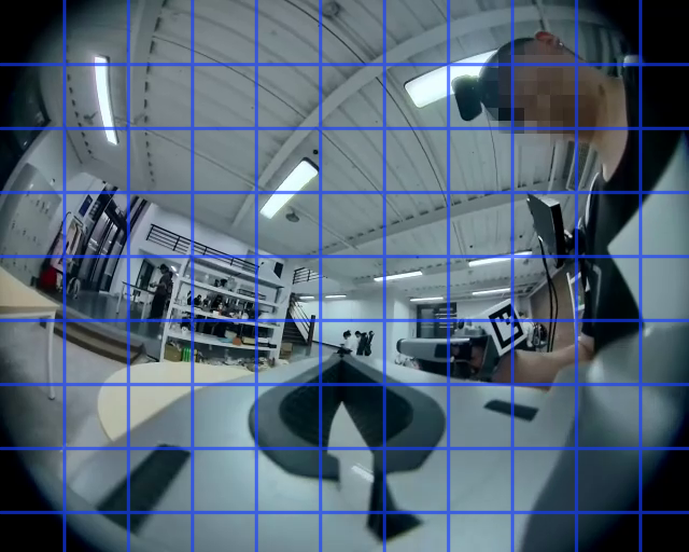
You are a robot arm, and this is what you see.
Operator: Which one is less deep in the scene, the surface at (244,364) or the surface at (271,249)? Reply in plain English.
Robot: Comparing how far the surface at (244,364) and the surface at (271,249) are from the camera, the nearer is the surface at (244,364).
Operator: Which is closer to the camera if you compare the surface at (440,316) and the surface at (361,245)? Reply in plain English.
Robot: Comparing how far the surface at (440,316) and the surface at (361,245) are from the camera, the nearer is the surface at (361,245).
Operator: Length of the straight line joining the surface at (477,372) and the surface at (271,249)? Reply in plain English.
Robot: The vector from the surface at (477,372) to the surface at (271,249) has a length of 3.98 meters.
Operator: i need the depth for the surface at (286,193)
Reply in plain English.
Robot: Measured from the camera, the surface at (286,193) is 1.70 meters away.
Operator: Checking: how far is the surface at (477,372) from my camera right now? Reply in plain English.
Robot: In this image, the depth of the surface at (477,372) is roughly 0.17 meters.
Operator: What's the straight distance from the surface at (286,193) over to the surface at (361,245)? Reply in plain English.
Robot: Straight-line distance, the surface at (286,193) to the surface at (361,245): 1.71 meters.
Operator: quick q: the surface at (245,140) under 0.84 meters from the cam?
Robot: Nope
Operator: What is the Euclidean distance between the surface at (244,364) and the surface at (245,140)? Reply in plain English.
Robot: Going straight from the surface at (244,364) to the surface at (245,140) covers 3.41 meters.
